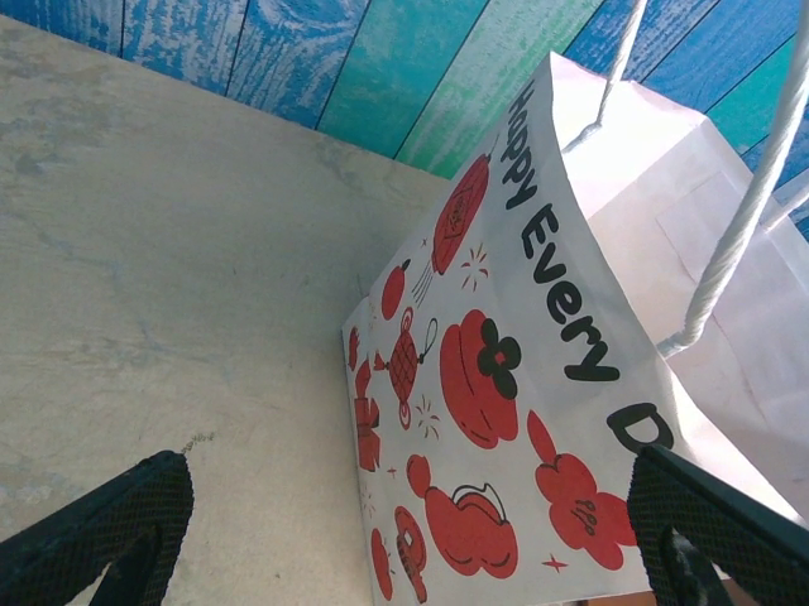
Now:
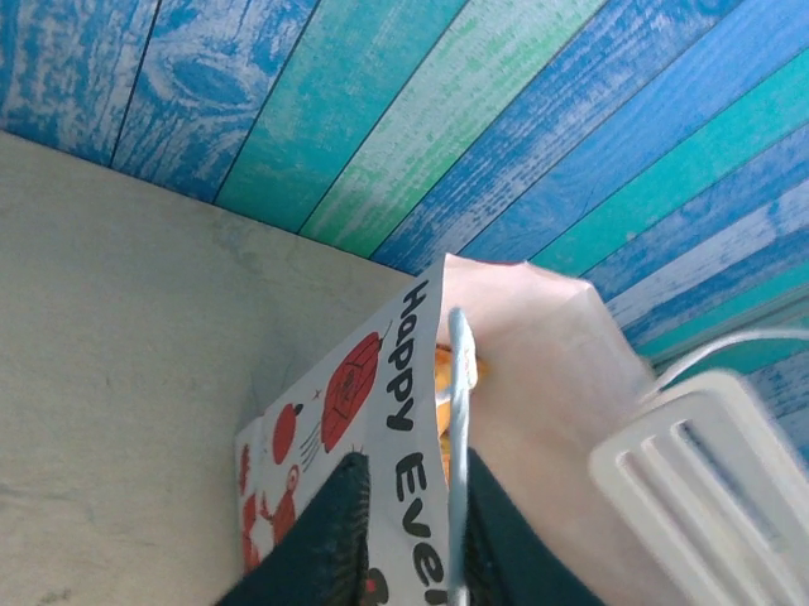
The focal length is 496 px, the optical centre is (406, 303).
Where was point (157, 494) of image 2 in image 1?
[280, 367]
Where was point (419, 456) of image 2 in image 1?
[547, 207]
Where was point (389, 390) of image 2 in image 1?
[506, 181]
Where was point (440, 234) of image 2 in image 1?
hidden
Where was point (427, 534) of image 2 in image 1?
[562, 272]
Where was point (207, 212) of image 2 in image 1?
[311, 136]
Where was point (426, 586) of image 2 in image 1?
[563, 323]
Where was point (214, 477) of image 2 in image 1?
[328, 360]
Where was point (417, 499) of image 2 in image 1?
[549, 244]
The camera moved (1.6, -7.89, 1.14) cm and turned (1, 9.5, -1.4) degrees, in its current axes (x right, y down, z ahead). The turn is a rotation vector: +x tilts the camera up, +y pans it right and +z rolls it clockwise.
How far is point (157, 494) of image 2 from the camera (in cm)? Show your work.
Match in image 1: (280, 367)
Lens distortion: small
Corrected for the turn = (280, 367) rotated by (-1, -9.5, 1.4) degrees = (186, 376)
Parallax in y = 376 - 494 = -118 px
Pixels from centre = 376 - 303 = 73 px
Depth = (focal length * move down - pixels from centre * move ahead) / parallax = (496 * (-7.89) - 73 * 1.14) / (-118) = (-3913.44 - 83.22) / (-118) = -3996.66 / (-118) = 33.9 cm
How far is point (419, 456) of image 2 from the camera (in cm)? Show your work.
Match in image 1: (547, 207)
Lens distortion: small
Corrected for the turn = (547, 207) rotated by (-1, -9.5, 1.4) degrees = (463, 221)
Parallax in y = 221 - 456 = -235 px
Pixels from centre = 221 - 303 = -82 px
Depth = (focal length * move down - pixels from centre * move ahead) / parallax = (496 * (-7.89) - (-82) * 1.14) / (-235) = (-3913.44 - (-93.48)) / (-235) = -3819.96 / (-235) = 16.3 cm
